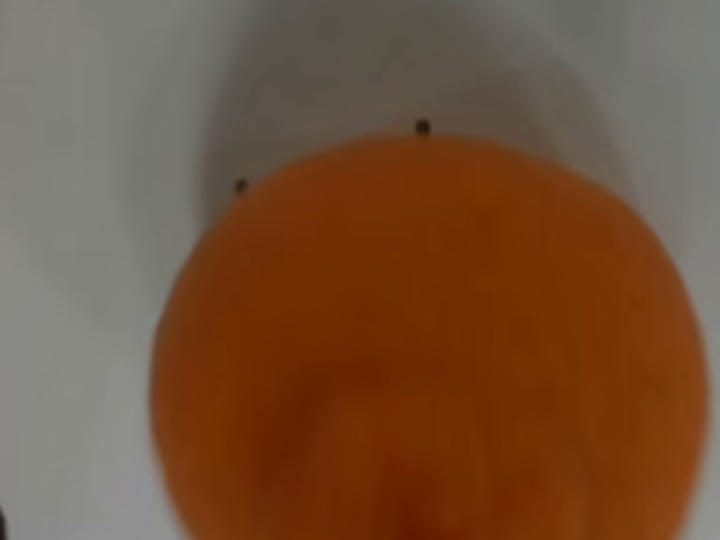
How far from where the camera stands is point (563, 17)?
0.19 m

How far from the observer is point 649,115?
19.5 centimetres

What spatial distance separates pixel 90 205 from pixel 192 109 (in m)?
0.03

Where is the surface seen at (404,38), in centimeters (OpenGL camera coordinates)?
(0.8, 4.0, -19.5)

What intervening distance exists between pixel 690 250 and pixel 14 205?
12.3cm

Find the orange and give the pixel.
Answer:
[434, 404]

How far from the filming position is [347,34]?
0.20 m

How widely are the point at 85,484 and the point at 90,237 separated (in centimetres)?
5.0

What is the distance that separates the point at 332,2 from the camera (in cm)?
19.5

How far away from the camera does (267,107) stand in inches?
7.90

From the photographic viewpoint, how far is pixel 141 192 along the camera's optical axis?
0.21m

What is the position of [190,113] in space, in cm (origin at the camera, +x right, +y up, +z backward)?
(-3.0, 2.8, -20.2)

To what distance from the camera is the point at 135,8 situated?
0.20m

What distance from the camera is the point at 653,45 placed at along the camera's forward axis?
0.630ft

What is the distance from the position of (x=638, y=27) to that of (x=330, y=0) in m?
0.05
